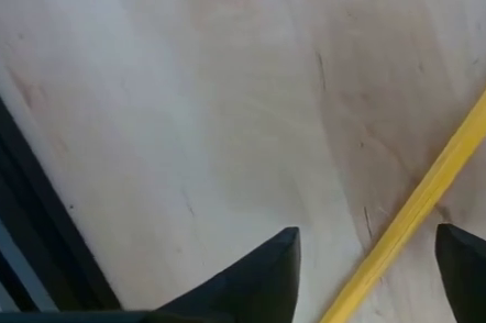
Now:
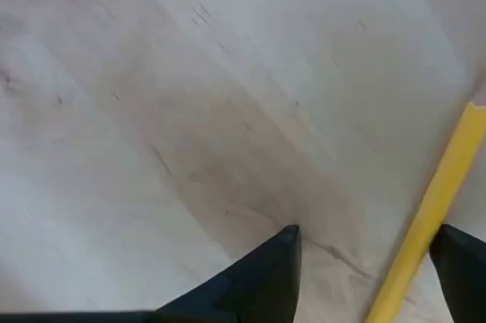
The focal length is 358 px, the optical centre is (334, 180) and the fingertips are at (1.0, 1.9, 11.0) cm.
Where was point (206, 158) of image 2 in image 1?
[364, 82]
